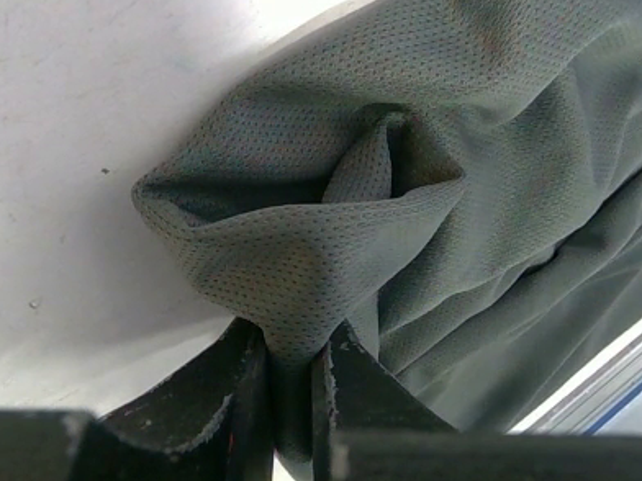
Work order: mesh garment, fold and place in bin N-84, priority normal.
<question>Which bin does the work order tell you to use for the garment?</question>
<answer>Bin N-84</answer>
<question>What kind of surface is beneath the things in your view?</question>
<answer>A smooth white surface with small specks</answer>
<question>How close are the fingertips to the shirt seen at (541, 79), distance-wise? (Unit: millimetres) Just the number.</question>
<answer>73</answer>
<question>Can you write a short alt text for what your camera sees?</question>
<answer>A gripper's dark jaws pinch a bunched-up piece of grey-green mesh fabric.</answer>
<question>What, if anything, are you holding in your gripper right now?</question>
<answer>I'm pinching a fold of grey-green mesh fabric between my jaws.</answer>
